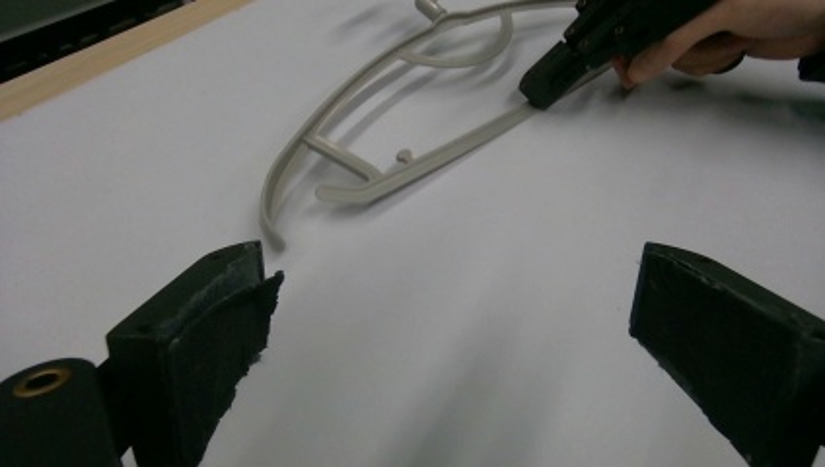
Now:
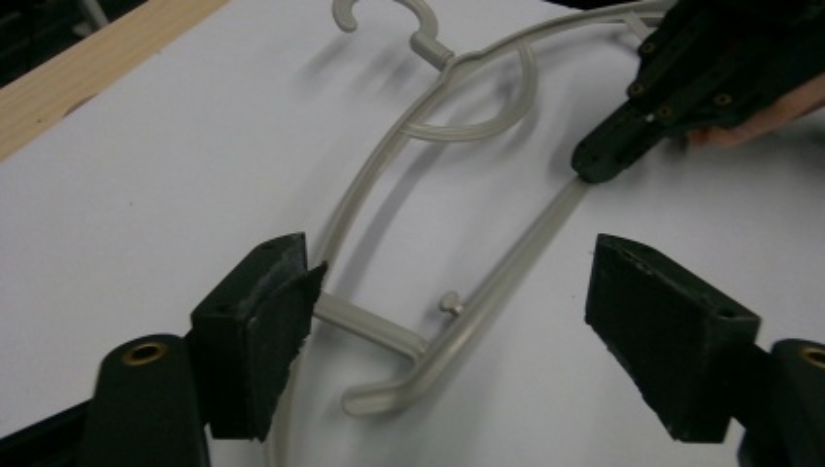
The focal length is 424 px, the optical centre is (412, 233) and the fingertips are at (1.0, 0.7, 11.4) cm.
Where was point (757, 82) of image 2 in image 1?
[642, 16]
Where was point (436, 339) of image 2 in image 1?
[389, 172]
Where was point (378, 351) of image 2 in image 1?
[347, 172]
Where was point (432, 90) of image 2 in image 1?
[423, 32]
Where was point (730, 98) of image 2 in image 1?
[623, 27]
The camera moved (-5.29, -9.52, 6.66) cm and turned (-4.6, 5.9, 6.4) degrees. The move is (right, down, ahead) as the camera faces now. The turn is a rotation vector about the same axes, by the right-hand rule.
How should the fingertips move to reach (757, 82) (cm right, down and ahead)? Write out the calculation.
In image 1: (642, 16)
Lens distortion: small
Without the rotation = (642, 16) rotated by (4.6, -5.9, -6.4) degrees = (571, -40)
Parallax in x = 571 - 757 = -186 px
Pixels from centre = 571 - 412 = 159 px
Depth = (focal length · move right - pixels from centre · move ahead) / parallax = (424 · (-5.29) - 159 · 6.66) / (-186) = (-2242.96 - 1058.94) / (-186) = -3301.9 / (-186) = 17.8 cm
Right of the camera ≈ 14.7 cm
Down from the camera ≈ -6.4 cm
From the fingertips = (right, down, depth) - fingertips = (14.7, -6.4, 17.8) - (1.0, 0.7, 11.4) = (13.7, -7.1, 6.4) cm
Would the fingertips close on that exact spot? no
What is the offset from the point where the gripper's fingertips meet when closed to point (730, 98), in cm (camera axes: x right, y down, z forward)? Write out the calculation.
In image 1: (623, 27)
Lens distortion: small
Without the rotation = (623, 27) rotated by (4.6, -5.9, -6.4) degrees = (553, -27)
Parallax in x = 553 - 730 = -177 px
Pixels from centre = 553 - 412 = 141 px
Depth = (focal length · move right - pixels from centre · move ahead) / parallax = (424 · (-5.29) - 141 · 6.66) / (-177) = (-2242.96 - 939.06) / (-177) = -3182.02 / (-177) = 18.0 cm
Right of the camera ≈ 13.7 cm
Down from the camera ≈ -5.8 cm
From the fingertips = (right, down, depth) - fingertips = (13.7, -5.8, 18.0) - (1.0, 0.7, 11.4) = (12.7, -6.5, 6.6) cm
Would the fingertips close on that exact spot? no
